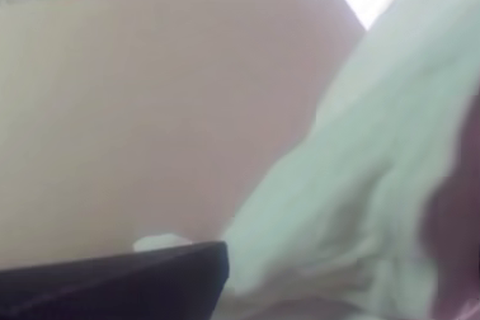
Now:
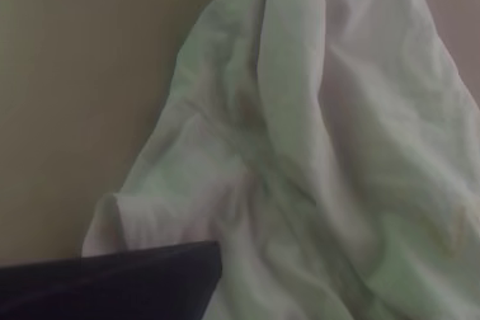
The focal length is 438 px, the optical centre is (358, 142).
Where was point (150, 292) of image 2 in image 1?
on the gripper
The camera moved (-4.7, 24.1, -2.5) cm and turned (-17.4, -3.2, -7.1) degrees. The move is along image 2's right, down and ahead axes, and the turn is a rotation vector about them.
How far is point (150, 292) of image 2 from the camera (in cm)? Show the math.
Same point in image 1: it moves with the camera, so can't triangulate
Depth by eye ≈ 7.2 cm
